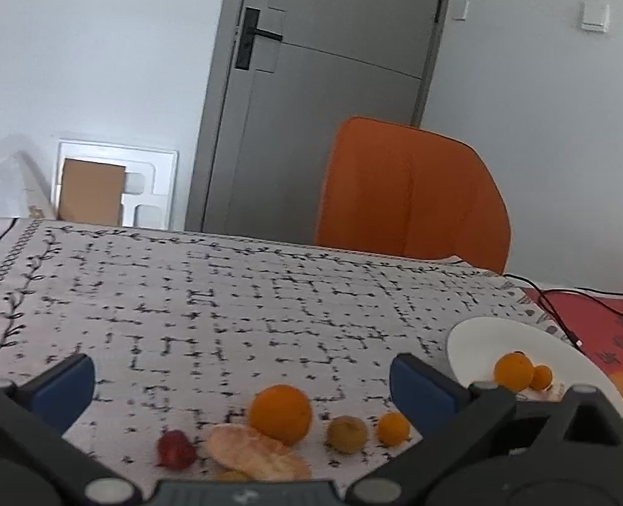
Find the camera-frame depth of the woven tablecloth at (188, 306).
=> I'd estimate 40.5 centimetres.
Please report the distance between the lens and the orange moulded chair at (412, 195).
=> 94.0 centimetres.
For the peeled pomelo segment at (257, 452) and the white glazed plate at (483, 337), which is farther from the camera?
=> It's the white glazed plate.
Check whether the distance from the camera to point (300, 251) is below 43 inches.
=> Yes
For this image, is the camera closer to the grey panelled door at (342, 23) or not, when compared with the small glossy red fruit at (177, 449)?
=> No
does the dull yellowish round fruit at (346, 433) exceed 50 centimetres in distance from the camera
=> No
